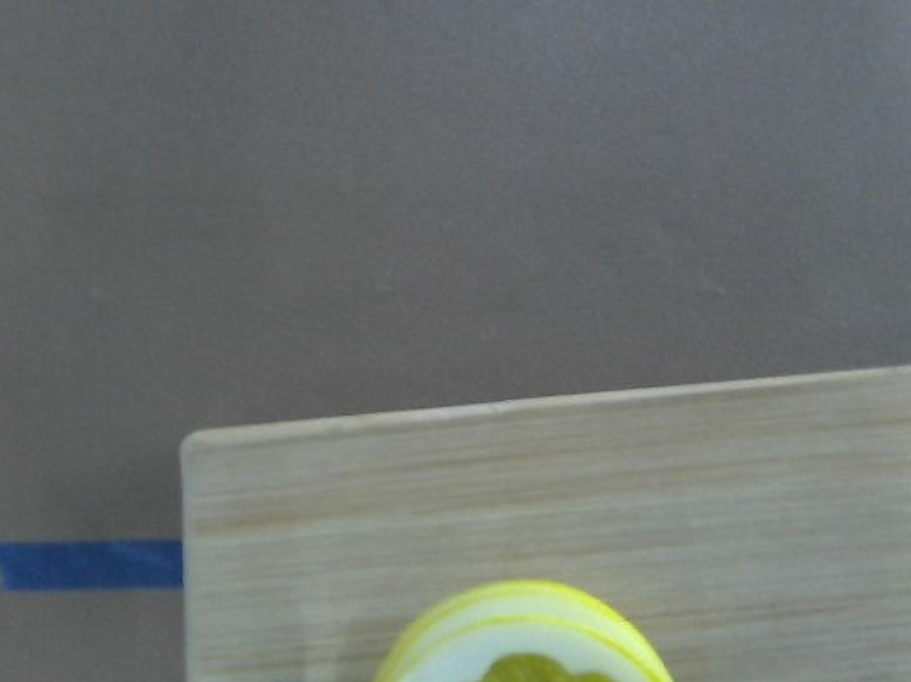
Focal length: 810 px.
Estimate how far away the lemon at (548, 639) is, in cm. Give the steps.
True size ≈ 4.3 cm
Opposite edges: (399, 639), (645, 639)
Size in pixels = 645 - 399 = 246 px
Distance = focal length · true size / size in pixels = 810 · 4.3 / 246 = 14.2 cm
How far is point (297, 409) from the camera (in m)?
0.18
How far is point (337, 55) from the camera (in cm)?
19.8
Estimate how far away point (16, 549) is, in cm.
17.9
